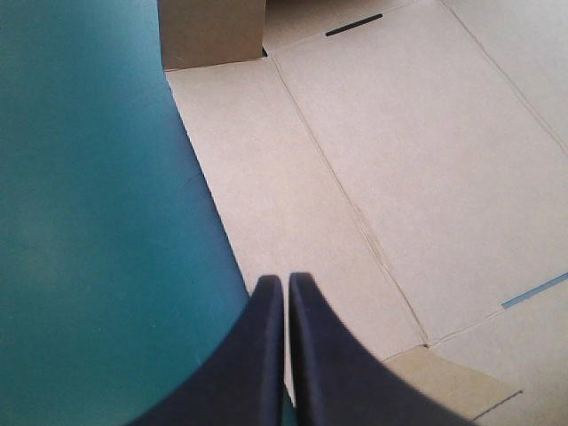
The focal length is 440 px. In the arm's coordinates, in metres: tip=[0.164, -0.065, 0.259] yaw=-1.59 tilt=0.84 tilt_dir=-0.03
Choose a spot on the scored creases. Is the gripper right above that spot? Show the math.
Scored creases: pixel (355, 209)
Going straight down, the gripper lands at: (284, 371)
Gap right in the image ≈ 0.058 m
Gap up in the image ≈ 0.112 m
Image right, in the arm's axes = (cos(yaw), sin(yaw)) = (cos(-1.59), sin(-1.59)) = (-0.019, -1.000)
Image up, in the arm's axes = (-sin(yaw), cos(yaw)) = (1.000, -0.019)
Move = gap right × image right + gap up × image up = 0.058 × (-0.019, -1.000) + 0.112 × (1.000, -0.019) = (0.111, -0.060) m
New position = tip + move = (0.164, -0.065) + (0.111, -0.060) = (0.275, -0.125) m
Length of the move = √(0.111² + (-0.060)²) = 0.126 m
Lined up (within 0.02 m)? 0.126 ≥ 0.02, so no
